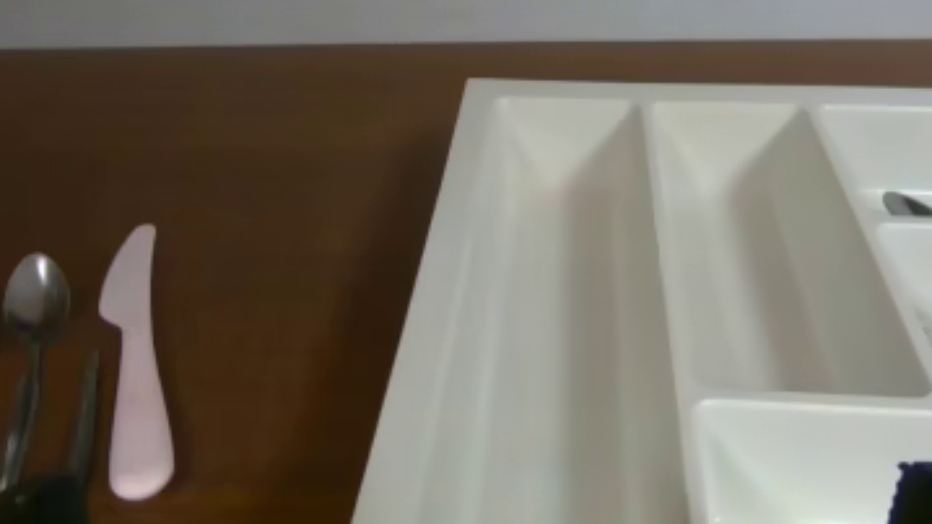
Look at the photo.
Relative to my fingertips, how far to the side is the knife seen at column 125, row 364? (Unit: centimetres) 15.1 centimetres to the left
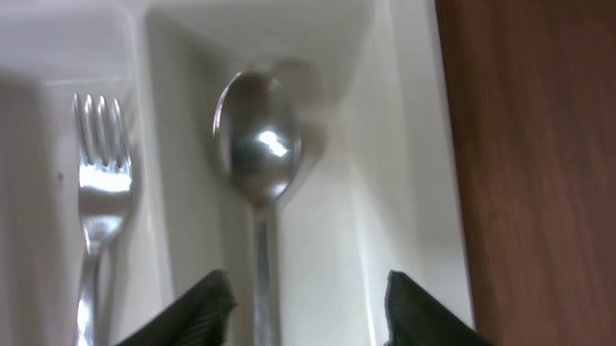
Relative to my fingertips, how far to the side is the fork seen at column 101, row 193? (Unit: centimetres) 10.6 centimetres to the left
